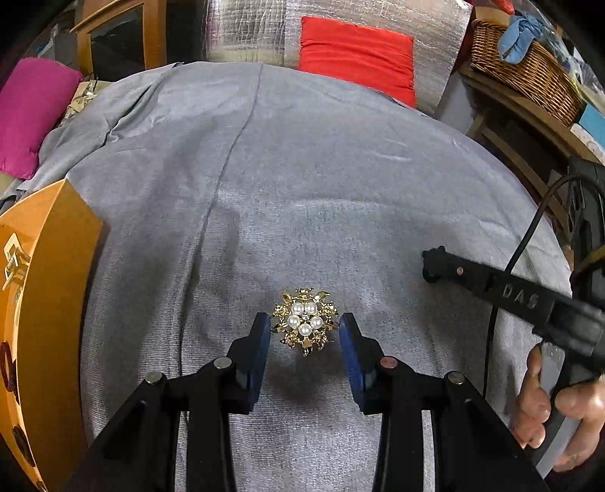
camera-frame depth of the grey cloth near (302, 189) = 22 centimeters
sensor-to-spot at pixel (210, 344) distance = 13 centimeters
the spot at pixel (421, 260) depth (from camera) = 18 centimeters
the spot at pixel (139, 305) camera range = 13 centimeters
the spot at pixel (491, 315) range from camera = 15 centimeters
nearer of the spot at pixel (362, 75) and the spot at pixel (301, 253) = the spot at pixel (301, 253)
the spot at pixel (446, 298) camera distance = 16 centimeters
